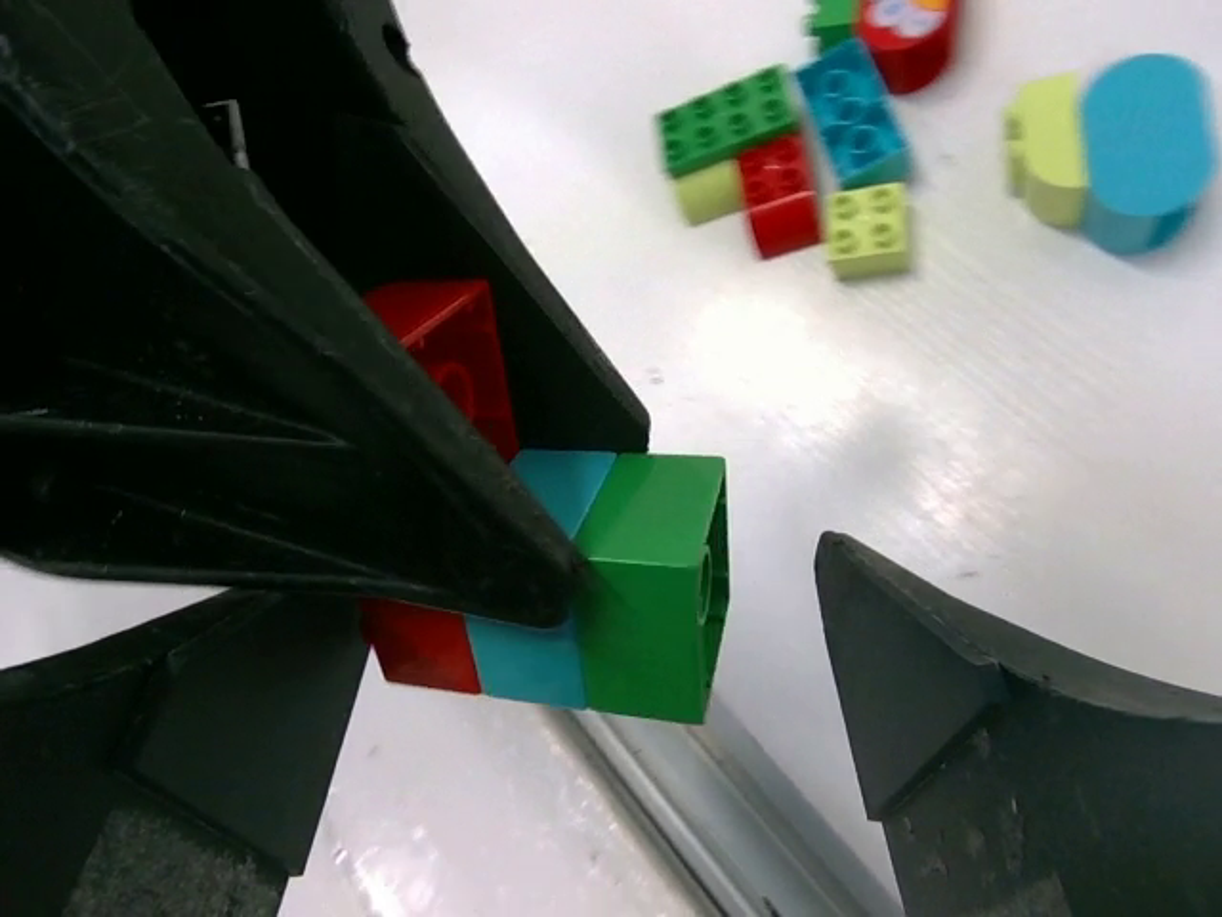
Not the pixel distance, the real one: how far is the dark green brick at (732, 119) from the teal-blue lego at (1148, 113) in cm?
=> 16.0 cm
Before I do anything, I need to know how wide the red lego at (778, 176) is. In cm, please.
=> 3.1 cm
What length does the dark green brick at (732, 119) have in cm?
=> 6.0 cm
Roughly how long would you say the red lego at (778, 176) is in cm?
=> 5.0 cm
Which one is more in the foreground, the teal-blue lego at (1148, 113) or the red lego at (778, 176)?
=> The teal-blue lego
